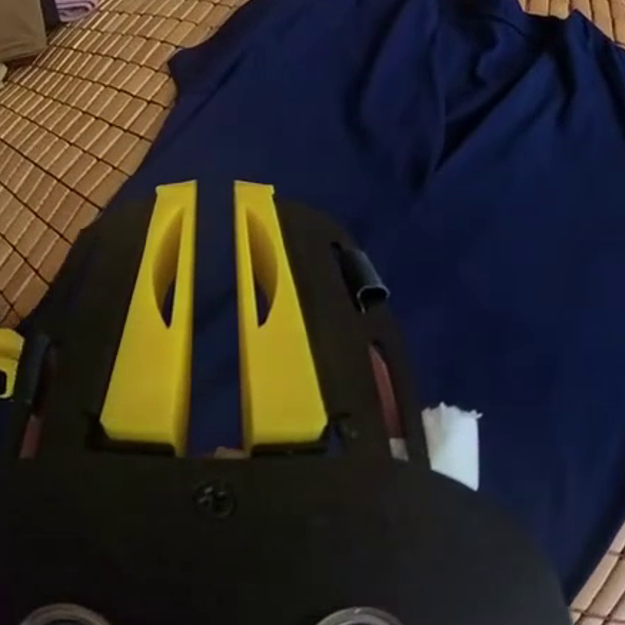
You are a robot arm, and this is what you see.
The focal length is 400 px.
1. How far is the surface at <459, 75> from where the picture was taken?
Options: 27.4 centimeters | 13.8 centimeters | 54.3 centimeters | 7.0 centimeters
27.4 centimeters
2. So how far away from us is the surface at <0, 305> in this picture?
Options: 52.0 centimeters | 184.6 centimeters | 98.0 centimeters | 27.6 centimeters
27.6 centimeters
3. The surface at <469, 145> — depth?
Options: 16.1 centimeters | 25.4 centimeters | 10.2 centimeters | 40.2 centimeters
25.4 centimeters
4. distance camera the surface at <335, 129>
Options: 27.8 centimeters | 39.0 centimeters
27.8 centimeters
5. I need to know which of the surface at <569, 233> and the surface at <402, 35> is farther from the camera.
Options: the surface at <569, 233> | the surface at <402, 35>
the surface at <402, 35>
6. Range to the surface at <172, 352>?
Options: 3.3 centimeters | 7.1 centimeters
7.1 centimeters
